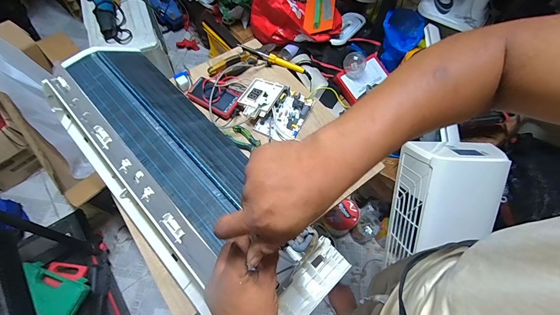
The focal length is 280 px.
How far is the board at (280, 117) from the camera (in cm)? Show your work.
Endpoints: (298, 92), (272, 139)
Real size: about 15.5 cm
Size in pixels = sqrt((298 - 272)^2 + (139 - 92)^2) = 54 px
Distance = focal length * real size / size in pixels = 280 * 15.5 / 54 = 80.4 cm
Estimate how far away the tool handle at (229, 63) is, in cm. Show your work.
Endpoints: (208, 73), (247, 54)
Real size: about 13.8 cm
Size in pixels = sqrt((247 - 208)^2 + (73 - 54)^2) = 43 px
Distance = focal length * real size / size in pixels = 280 * 13.8 / 43 = 89.9 cm
